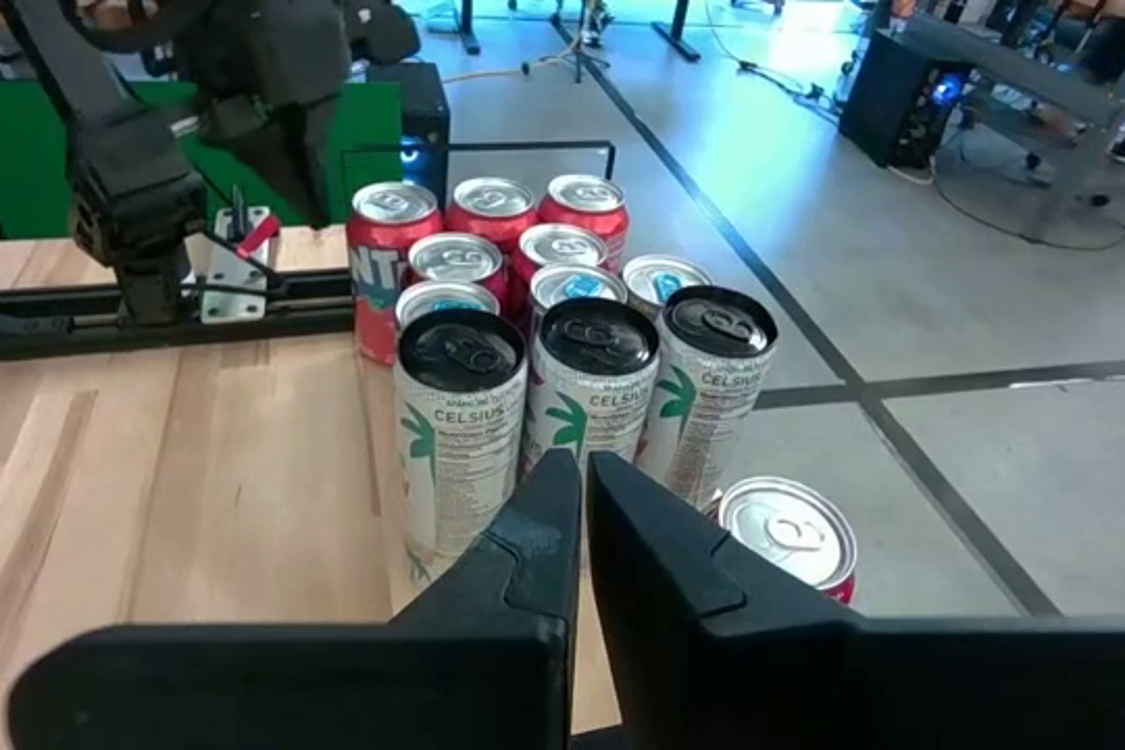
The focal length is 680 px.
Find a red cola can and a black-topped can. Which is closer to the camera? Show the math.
Red cola can: pixel (490, 211), depth ≈ 44.3 cm
Black-topped can: pixel (463, 346), depth ≈ 28.7 cm
Depths: 28.7 < 44.3
Closer: black-topped can
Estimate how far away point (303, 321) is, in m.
0.585
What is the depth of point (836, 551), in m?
0.263
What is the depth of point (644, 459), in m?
0.347
